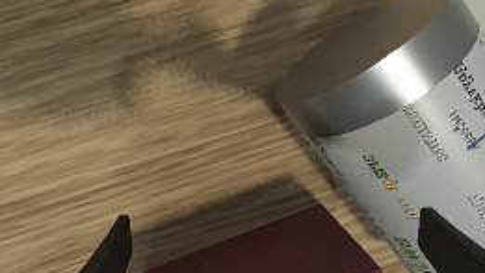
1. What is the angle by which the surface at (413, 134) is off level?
22 degrees
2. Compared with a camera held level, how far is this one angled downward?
74 degrees
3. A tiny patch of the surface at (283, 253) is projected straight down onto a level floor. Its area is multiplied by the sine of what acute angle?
0 degrees
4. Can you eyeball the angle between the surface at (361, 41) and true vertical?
0 degrees
